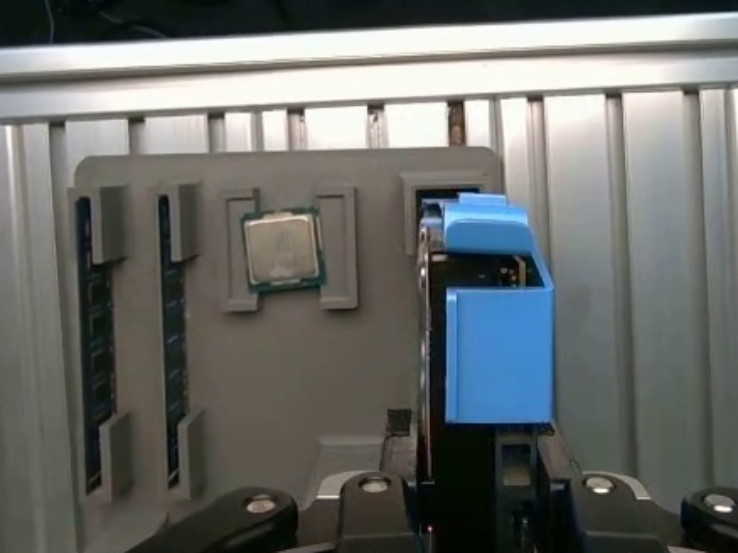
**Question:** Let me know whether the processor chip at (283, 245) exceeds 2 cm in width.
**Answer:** Yes

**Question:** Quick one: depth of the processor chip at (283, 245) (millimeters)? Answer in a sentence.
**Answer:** Measured from the camera, the processor chip at (283, 245) is 313 mm away.

